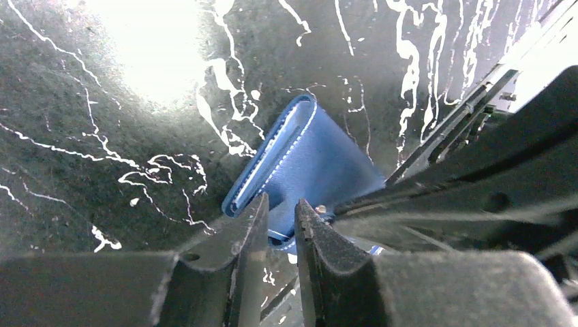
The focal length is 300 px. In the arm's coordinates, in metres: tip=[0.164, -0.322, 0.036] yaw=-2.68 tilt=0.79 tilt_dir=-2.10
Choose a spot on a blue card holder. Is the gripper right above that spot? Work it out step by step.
Blue card holder: pixel (309, 165)
Going straight down, the gripper lands at: (267, 193)
Offset right in the image ~ 0.027 m
Offset up in the image ~ 0.009 m
Image right, in the arm's axes = (cos(yaw), sin(yaw)) = (cos(-2.68), sin(-2.68)) = (-0.895, -0.445)
Image up, in the arm's axes = (-sin(yaw), cos(yaw)) = (0.445, -0.895)
Move = offset right * image right + offset up * image up = 0.027 * (-0.895, -0.445) + 0.009 * (0.445, -0.895) = (-0.020, -0.020) m
Target = tip + move = (0.164, -0.322) + (-0.020, -0.020) = (0.144, -0.342) m
Length of the move = sqrt((-0.020)**2 + (-0.020)**2) = 0.028 m
Lined up (within 0.02 m)? 0.028 >= 0.02, so no
